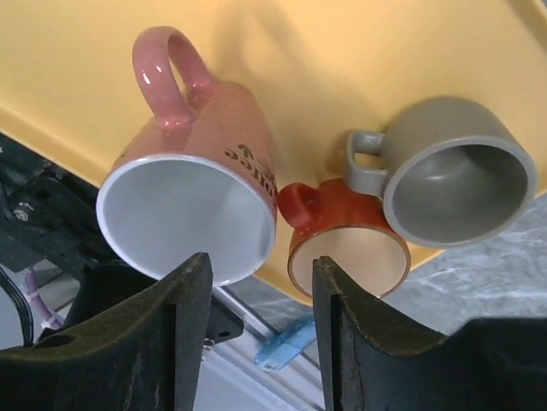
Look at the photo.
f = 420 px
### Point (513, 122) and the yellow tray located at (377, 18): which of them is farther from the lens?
Point (513, 122)

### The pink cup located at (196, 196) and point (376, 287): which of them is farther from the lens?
Point (376, 287)

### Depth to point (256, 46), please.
8.0 in

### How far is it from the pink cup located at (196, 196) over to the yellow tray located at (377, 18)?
4.5 in

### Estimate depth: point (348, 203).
8.5 in

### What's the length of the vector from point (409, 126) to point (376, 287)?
3.6 in

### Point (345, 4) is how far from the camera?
7.4 in

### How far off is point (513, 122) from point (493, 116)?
1.4 in

